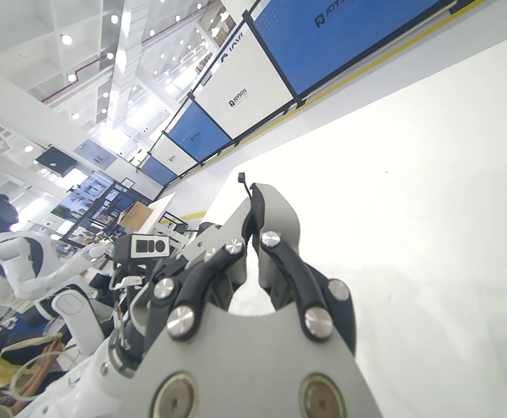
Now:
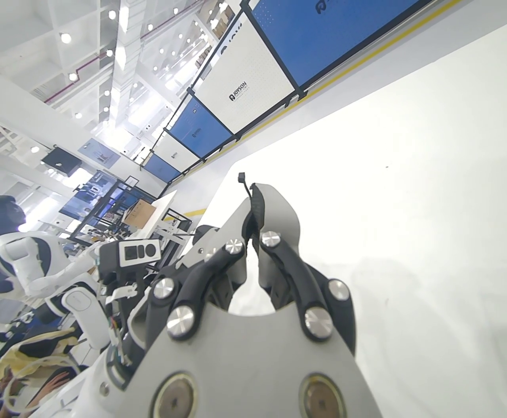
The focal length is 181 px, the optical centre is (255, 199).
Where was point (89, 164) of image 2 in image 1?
[84, 165]
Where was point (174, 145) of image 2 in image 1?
[172, 148]
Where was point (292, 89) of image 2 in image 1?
[291, 97]
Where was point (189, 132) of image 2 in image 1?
[187, 136]
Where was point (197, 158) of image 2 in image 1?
[195, 162]
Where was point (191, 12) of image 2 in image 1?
[193, 20]
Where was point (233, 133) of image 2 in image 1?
[232, 138]
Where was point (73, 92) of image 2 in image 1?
[71, 93]
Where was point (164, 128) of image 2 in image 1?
[163, 131]
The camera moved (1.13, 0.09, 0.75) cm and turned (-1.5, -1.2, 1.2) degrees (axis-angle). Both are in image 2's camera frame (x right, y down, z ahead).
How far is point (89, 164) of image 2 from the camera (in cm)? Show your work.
Match in image 1: (84, 165)
Lens distortion: too large to triangulate
Depth by eye ≈ 406.2 cm
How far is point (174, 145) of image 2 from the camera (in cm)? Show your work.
Match in image 1: (172, 148)
Lens distortion: small
With the camera's turn undone = (172, 148) rotated by (1.5, 1.2, -1.2) degrees = (175, 145)
Disparity in x = 175 − 174 = 1 px, too small to triangulate
Depth by eye ≈ 345.9 cm
